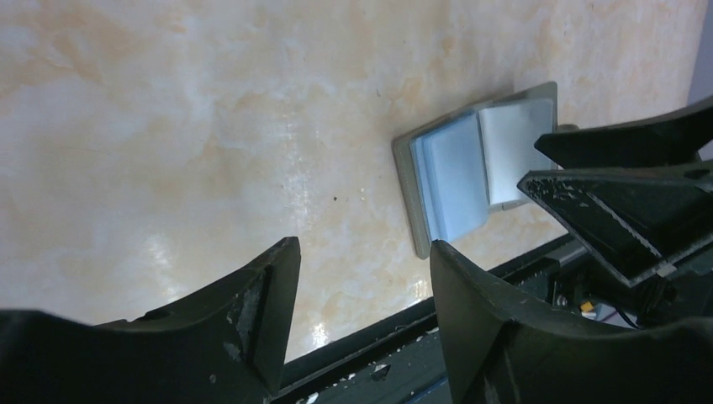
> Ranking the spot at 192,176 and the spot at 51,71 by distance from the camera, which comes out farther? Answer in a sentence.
Of the spot at 192,176 and the spot at 51,71, the one sitting further away is the spot at 192,176.
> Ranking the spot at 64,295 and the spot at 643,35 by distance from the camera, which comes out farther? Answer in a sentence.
Of the spot at 64,295 and the spot at 643,35, the one sitting further away is the spot at 643,35.
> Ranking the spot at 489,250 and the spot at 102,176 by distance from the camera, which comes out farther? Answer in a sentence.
Of the spot at 489,250 and the spot at 102,176, the one sitting further away is the spot at 489,250.
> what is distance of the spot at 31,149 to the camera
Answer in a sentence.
From the viewpoint of this photo, the spot at 31,149 is 0.156 m away.
